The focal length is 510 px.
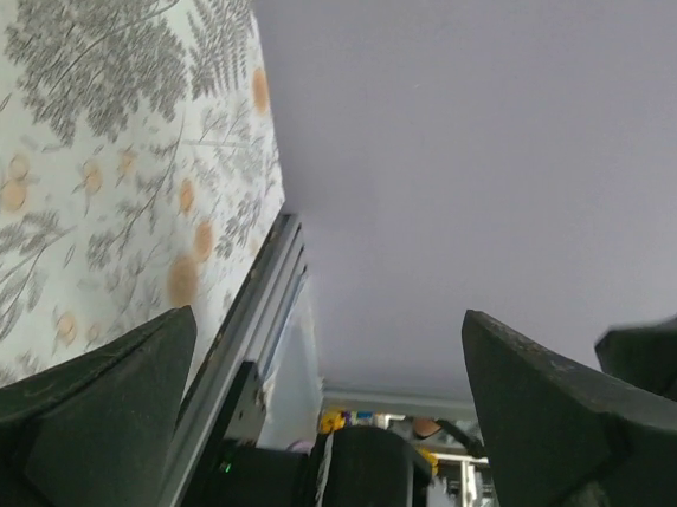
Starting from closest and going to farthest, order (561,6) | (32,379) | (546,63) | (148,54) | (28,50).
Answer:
(32,379), (28,50), (148,54), (561,6), (546,63)

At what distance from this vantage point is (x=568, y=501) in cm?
8.3

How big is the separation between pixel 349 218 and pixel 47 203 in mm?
411

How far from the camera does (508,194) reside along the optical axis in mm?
549

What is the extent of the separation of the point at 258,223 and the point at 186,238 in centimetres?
14.1

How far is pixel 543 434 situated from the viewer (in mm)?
93

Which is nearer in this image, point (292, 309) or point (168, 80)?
point (168, 80)

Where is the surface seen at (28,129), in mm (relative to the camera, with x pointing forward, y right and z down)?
(195, -120, -48)

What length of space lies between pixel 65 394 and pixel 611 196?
0.565 m

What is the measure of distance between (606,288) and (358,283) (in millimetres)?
295

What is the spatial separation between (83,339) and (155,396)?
13.4 centimetres

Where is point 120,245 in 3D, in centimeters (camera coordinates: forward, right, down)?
(25.5, -11.0, -0.4)

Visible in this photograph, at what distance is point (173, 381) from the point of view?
0.131 meters

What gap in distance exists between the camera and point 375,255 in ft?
2.033

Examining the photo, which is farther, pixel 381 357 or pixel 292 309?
pixel 381 357

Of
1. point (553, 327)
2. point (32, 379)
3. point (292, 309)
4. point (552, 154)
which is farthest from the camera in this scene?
point (553, 327)

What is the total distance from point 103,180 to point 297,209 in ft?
1.189

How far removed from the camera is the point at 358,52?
0.485 m

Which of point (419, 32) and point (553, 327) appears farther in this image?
point (553, 327)

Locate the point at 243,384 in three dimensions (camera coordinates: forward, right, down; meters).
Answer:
(0.403, -0.076, 0.104)

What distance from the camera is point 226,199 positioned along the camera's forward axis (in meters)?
0.389

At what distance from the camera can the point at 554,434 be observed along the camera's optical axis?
88 millimetres

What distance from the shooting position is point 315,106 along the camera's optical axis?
0.521 m
